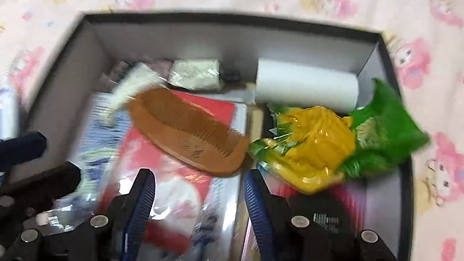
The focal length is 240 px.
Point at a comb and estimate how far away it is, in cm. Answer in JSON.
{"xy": [177, 125], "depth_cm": 22.4}
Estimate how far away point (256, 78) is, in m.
0.24
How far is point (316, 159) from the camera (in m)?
0.16
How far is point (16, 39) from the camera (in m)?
0.39
